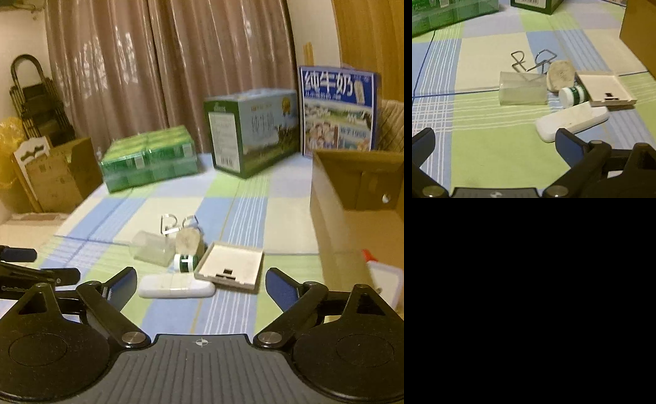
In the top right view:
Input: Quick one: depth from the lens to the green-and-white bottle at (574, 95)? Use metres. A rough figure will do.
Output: Roughly 0.31 metres from the viewpoint.
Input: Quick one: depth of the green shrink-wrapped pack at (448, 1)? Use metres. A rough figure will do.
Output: Roughly 0.43 metres from the viewpoint.
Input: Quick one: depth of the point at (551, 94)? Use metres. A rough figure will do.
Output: Roughly 0.35 metres from the viewpoint.
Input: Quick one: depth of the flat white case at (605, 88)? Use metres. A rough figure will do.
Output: Roughly 0.35 metres from the viewpoint.
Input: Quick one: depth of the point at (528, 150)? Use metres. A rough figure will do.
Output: Roughly 0.27 metres from the viewpoint.
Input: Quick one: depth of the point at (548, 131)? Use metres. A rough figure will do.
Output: Roughly 0.28 metres from the viewpoint.
